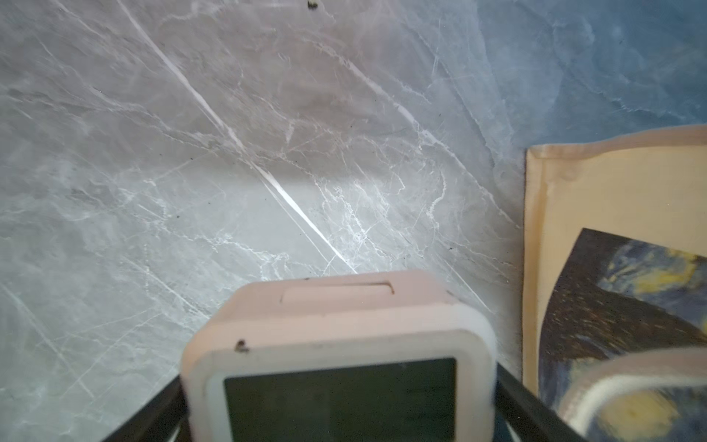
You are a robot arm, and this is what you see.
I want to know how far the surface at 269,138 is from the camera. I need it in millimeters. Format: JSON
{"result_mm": 215}
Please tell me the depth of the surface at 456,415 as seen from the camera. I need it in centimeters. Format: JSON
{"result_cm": 6.5}
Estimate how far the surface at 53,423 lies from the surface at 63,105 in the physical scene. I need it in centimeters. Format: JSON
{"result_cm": 24.0}
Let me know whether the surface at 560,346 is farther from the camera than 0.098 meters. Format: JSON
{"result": true}
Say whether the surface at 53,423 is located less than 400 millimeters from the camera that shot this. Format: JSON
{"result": true}
